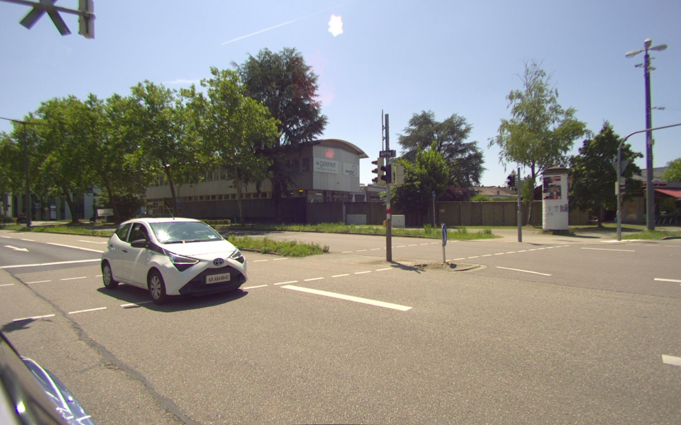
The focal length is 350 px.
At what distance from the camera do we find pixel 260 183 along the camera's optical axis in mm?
29980

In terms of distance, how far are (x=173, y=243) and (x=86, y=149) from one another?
4951cm

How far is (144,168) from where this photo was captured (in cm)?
4616

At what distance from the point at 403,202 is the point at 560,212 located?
12.8 meters

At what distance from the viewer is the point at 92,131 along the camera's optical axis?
4171 centimetres

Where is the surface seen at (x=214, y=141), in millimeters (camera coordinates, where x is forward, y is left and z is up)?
(27697, 9437, 5353)

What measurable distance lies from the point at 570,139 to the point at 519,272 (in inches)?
1058

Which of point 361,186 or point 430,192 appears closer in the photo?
point 430,192

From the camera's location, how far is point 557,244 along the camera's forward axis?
50.2 ft

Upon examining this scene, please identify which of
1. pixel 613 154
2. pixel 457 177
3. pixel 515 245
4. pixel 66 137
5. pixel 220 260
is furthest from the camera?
pixel 457 177

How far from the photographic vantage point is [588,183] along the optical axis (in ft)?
92.9

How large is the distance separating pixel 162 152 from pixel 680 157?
54.4 meters

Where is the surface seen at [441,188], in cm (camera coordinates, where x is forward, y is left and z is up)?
(3303, -987, 207)

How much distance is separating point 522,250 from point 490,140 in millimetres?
20845

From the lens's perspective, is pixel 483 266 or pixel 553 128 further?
pixel 553 128

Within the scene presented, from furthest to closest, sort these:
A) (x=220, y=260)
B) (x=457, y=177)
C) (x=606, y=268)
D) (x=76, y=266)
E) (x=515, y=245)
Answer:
(x=457, y=177) > (x=515, y=245) > (x=76, y=266) > (x=606, y=268) > (x=220, y=260)

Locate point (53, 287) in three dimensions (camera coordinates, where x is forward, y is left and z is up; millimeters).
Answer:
(7891, 6275, -1644)

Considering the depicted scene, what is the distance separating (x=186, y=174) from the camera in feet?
115

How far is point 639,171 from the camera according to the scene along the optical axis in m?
27.4

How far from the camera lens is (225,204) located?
159 feet

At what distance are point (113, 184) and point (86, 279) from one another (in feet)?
150

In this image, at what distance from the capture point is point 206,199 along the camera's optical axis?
51.6 metres
